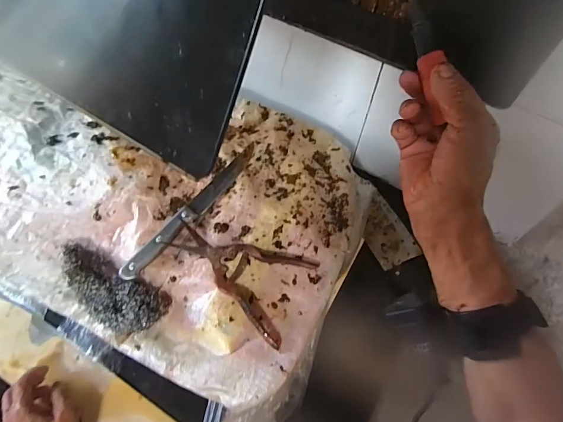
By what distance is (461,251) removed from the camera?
26.1 cm

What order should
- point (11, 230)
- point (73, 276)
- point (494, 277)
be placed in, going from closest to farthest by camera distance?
point (494, 277)
point (73, 276)
point (11, 230)

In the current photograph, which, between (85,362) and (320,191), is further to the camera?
(320,191)

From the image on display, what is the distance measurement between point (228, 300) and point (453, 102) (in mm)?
314

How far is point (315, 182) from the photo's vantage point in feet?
1.78

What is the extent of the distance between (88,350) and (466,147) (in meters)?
0.46

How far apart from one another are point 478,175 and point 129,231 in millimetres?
406

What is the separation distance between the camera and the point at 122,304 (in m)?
0.42

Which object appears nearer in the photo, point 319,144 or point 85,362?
point 85,362

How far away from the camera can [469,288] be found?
0.856ft

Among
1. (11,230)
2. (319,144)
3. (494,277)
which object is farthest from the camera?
(319,144)

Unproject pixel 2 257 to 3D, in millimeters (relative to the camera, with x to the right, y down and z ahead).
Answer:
(-357, 60, 474)

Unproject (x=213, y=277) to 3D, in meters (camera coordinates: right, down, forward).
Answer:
(-0.081, 0.080, 0.438)

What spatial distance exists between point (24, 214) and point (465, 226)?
0.52 meters

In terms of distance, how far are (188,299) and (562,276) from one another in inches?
25.92

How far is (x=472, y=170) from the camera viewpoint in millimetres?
255

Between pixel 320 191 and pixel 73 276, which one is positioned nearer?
pixel 73 276

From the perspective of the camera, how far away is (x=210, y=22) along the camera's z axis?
82.9cm

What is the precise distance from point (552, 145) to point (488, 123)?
338 mm

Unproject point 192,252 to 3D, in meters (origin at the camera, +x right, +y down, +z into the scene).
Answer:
(-0.110, 0.052, 0.456)

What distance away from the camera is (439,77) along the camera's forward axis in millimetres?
267

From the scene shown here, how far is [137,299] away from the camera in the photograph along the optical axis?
42.3cm

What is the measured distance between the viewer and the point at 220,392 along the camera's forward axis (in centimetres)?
40.0
